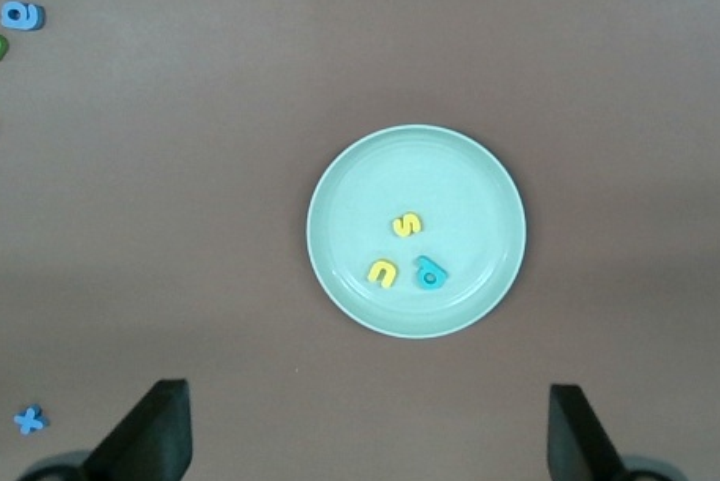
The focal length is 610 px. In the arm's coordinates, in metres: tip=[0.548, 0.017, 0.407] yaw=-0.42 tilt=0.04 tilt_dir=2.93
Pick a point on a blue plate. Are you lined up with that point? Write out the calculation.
Blue plate: at (434, 174)
Going straight down, the gripper lands at: (415, 186)
Offset right in the image ≈ 0.018 m
Offset up in the image ≈ 0.011 m
Image right, in the arm's axes = (cos(yaw), sin(yaw)) = (cos(-0.42), sin(-0.42)) = (0.913, -0.408)
Image up, in the arm's axes = (-sin(yaw), cos(yaw)) = (0.408, 0.913)
Move = offset right × image right + offset up × image up = 0.018 × (0.913, -0.408) + 0.011 × (0.408, 0.913) = (0.021, 0.003) m
New position = tip + move = (0.548, 0.017) + (0.021, 0.003) = (0.569, 0.020) m
Length of the move = √(0.021² + 0.003²) = 0.021 m
Lined up (within 0.02 m)? 0.021 ≥ 0.02, so no
